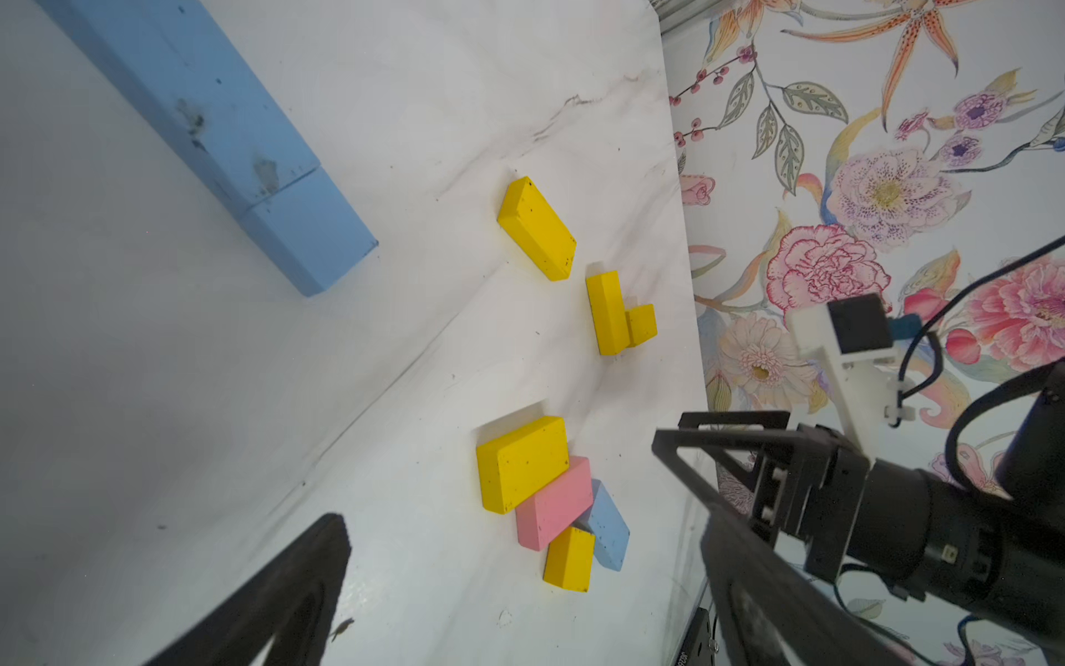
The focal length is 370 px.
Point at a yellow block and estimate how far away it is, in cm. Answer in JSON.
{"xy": [530, 220], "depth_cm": 22.0}
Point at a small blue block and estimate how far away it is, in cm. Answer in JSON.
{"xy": [601, 521], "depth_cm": 25.1}
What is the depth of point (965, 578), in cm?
17.5
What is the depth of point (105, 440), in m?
0.094
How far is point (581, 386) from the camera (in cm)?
27.5
